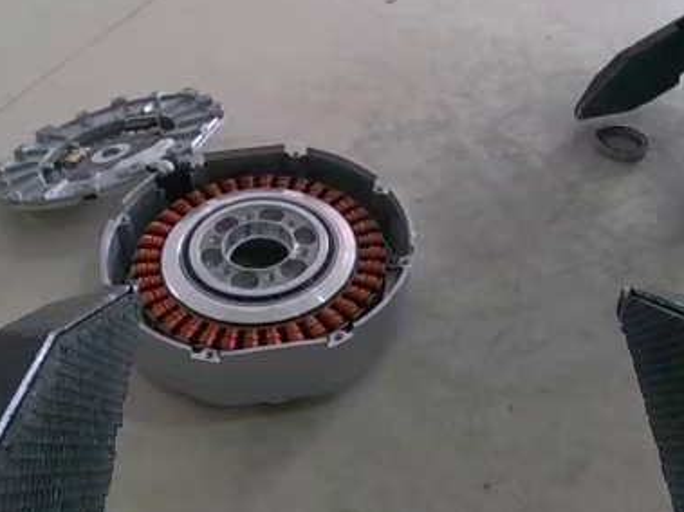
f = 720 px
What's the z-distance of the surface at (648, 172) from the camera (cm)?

approx. 27.9 cm

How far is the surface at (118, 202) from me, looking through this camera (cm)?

approx. 25.7 cm

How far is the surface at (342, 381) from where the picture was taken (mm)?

approx. 196 mm

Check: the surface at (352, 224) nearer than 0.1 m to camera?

nope

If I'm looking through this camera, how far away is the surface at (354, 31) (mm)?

approx. 364 mm

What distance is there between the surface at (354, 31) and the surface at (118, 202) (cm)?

approx. 16.9 cm

